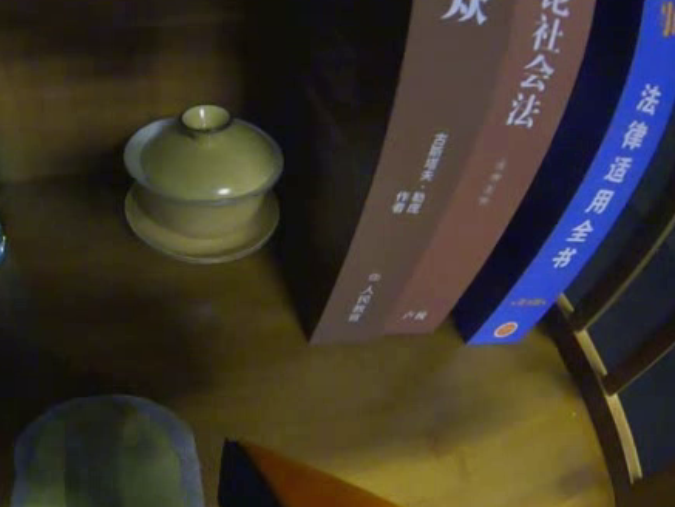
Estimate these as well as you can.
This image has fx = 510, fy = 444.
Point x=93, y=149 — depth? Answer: Around 29 centimeters
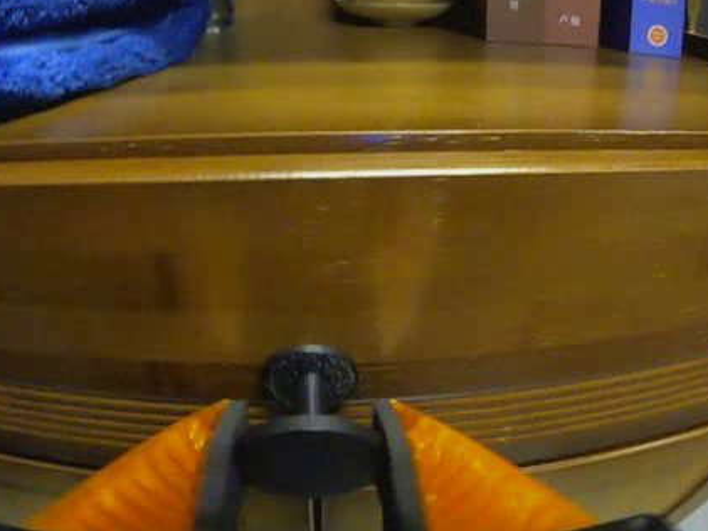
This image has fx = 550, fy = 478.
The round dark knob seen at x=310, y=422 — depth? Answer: Around 12 centimeters
